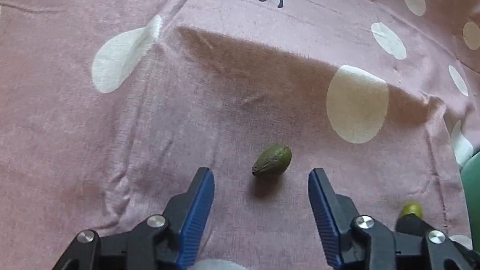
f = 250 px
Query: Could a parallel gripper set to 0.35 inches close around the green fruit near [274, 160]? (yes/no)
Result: No
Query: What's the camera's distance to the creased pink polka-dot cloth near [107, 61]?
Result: Depth: 6.1 inches.
